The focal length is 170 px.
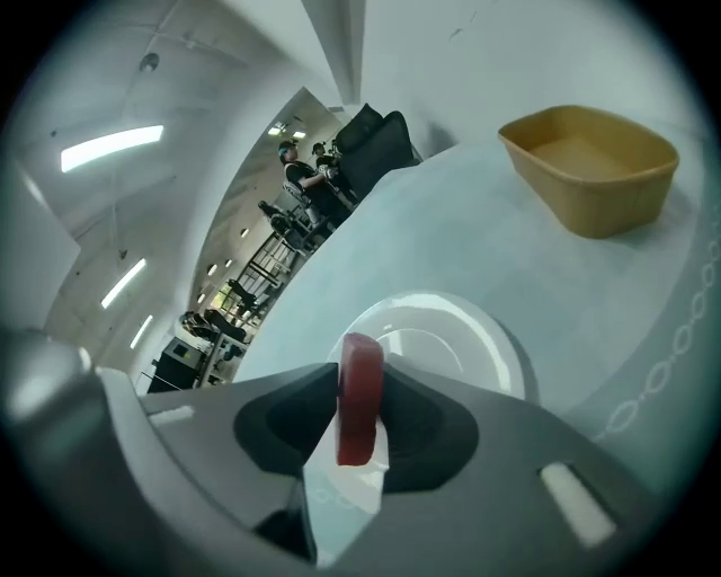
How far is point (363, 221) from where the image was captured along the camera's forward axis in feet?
1.204

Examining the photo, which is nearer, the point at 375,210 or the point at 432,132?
the point at 375,210

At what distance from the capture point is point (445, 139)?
745mm

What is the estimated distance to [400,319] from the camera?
0.135 metres

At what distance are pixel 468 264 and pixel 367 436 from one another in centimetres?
14.3

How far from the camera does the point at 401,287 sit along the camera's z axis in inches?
6.63

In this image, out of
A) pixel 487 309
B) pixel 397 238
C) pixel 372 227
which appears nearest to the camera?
pixel 487 309

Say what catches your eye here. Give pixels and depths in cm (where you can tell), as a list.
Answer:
- plate (479, 339)
- meat (358, 396): 7.6 cm

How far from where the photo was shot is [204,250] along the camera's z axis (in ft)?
10.900

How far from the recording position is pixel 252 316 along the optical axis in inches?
139.68

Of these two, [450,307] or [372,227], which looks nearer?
[450,307]

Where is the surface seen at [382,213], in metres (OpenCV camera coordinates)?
(0.042, -0.140, 0.318)

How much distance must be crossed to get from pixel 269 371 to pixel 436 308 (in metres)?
0.297

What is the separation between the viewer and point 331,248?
40.9 centimetres

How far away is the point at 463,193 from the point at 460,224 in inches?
2.53

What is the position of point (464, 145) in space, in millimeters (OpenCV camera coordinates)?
(212, -285, 258)

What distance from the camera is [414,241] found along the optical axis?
19.8cm

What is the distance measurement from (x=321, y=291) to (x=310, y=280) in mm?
96
